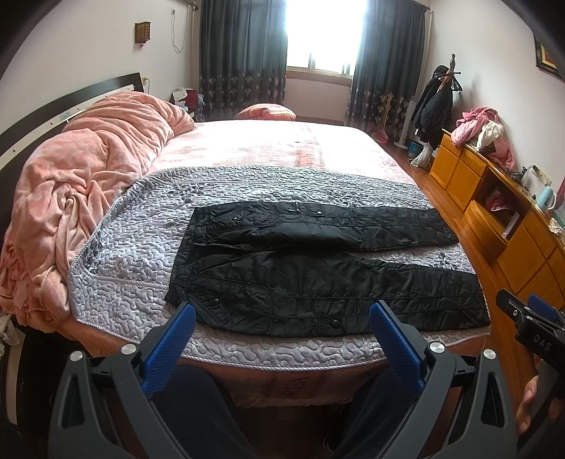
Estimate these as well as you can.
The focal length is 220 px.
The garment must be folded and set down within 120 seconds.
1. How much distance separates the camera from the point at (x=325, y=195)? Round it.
30in
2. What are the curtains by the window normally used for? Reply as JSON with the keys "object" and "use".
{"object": "curtains", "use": "blocking light and giving privacy"}
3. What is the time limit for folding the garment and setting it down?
The time limit is 120 seconds.
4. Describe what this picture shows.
A bedroom with black pants laid out on a quilted grey cover on a large bed, a rumpled pink duvet to the left, and wooden cabinets to the right.
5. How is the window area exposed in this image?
Very bright and overexposed
